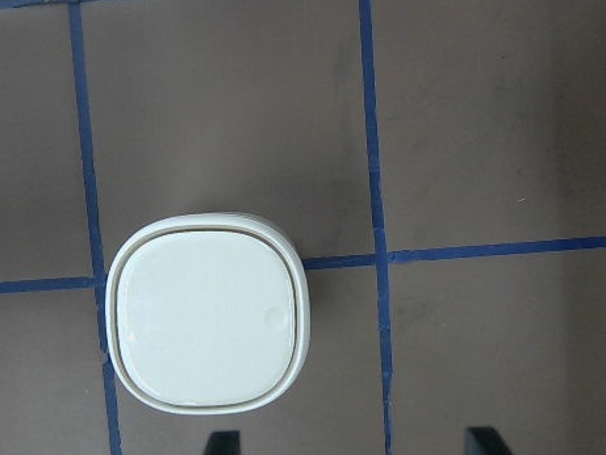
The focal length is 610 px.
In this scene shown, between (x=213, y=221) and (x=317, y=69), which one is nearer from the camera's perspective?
(x=213, y=221)

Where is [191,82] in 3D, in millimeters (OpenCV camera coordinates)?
(-94, -122, 514)

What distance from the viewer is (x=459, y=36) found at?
51.4 centimetres

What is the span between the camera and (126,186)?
1.703 ft

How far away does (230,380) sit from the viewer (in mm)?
405

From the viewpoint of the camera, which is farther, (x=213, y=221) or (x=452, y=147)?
(x=452, y=147)

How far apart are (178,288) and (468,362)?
280mm

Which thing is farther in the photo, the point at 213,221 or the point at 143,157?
the point at 143,157

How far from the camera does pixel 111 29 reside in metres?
0.510

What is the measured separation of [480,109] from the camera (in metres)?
0.519

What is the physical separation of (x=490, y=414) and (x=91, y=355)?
14.08 inches

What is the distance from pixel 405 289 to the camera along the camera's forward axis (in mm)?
530

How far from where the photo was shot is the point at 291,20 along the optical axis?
20.12 inches

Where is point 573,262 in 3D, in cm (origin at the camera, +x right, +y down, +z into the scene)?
(23.8, 3.1, 52.9)

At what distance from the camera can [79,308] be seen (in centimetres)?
52.8

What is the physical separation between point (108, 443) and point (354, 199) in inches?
12.11

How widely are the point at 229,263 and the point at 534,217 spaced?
0.285 metres

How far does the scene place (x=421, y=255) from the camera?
52.8cm

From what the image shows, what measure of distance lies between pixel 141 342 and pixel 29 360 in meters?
0.192

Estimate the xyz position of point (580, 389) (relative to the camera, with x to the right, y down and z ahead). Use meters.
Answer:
(0.248, 0.146, 0.538)

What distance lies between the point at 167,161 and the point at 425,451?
0.342m
